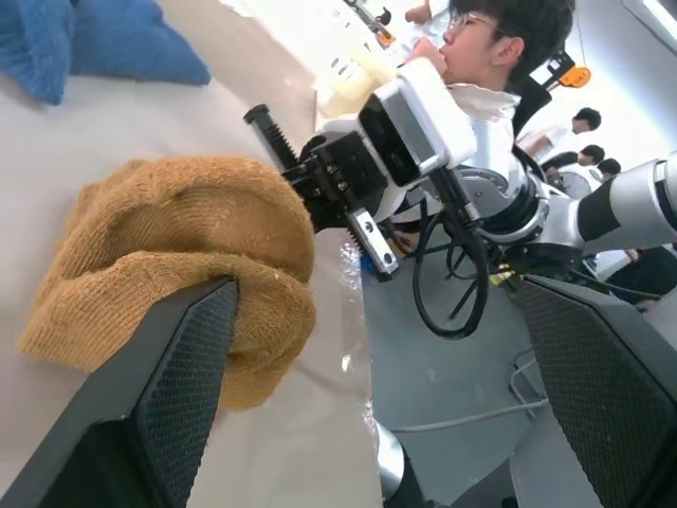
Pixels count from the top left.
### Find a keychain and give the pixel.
The camera can't see the keychain from here.

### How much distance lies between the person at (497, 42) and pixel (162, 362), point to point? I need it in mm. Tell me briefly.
approx 1002 mm

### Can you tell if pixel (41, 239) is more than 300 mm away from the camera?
no

